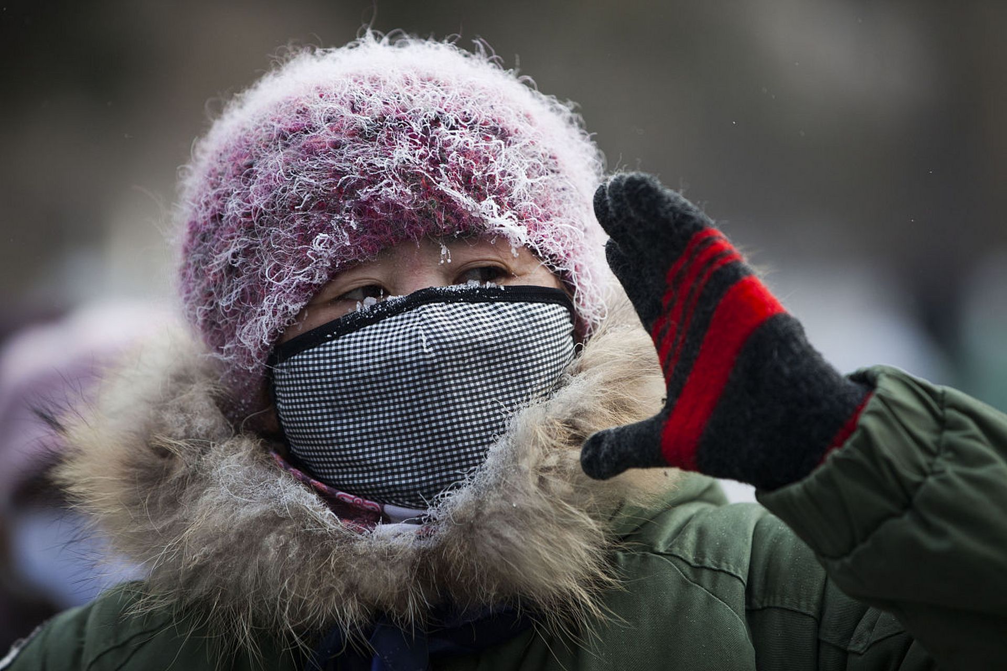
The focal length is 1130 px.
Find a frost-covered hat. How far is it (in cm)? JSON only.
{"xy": [374, 184], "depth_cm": 67.2}
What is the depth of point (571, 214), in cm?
72.1
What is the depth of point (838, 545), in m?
0.470
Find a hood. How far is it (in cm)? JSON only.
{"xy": [323, 559], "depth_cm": 60.1}
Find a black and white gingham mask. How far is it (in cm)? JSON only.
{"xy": [417, 385], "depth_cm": 62.2}
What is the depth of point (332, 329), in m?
0.657
